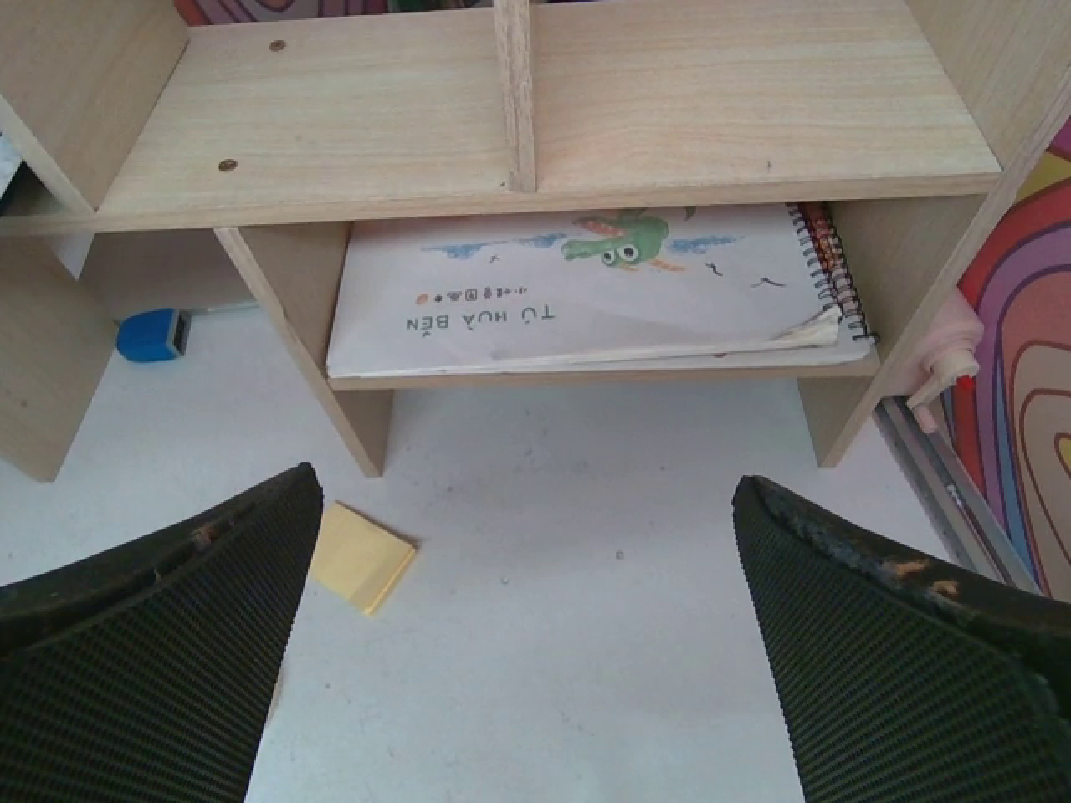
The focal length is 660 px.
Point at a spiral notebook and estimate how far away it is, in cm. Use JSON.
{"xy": [686, 285], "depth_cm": 37.6}
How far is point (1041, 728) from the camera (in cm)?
6.1
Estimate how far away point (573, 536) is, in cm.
44.9
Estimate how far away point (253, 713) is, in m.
0.114
